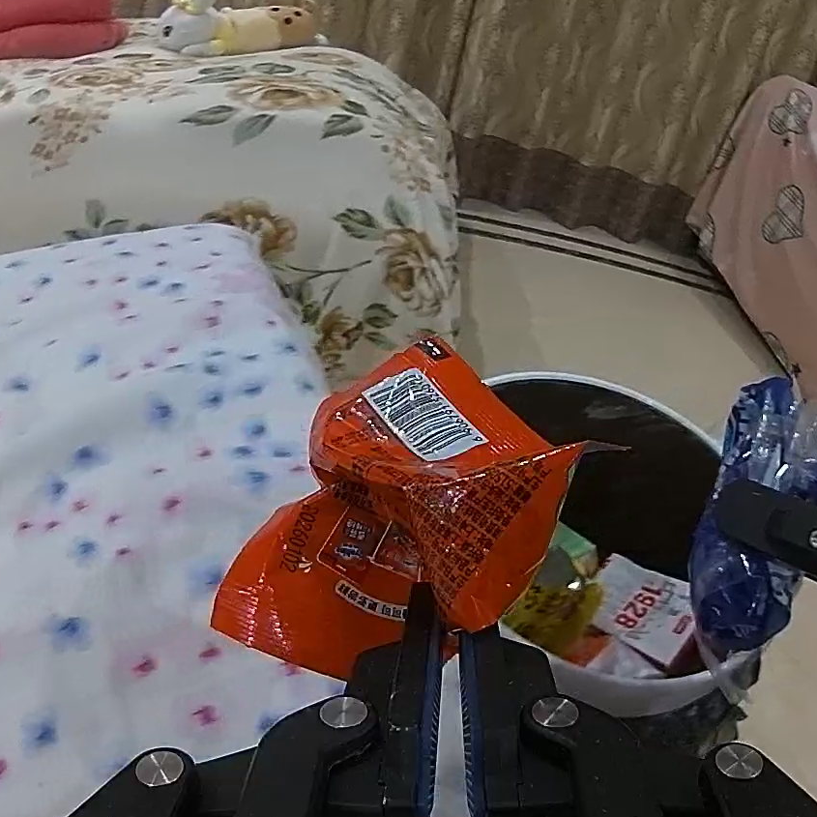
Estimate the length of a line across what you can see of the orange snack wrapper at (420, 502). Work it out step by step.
Real size ≈ 6.8 cm
Edges: (324, 673), (486, 386)
Size in pixels = sqrt((486 - 324)^2 + (673 - 386)^2) = 330 px
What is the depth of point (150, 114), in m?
0.720
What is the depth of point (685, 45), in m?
1.542
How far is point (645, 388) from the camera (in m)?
1.282
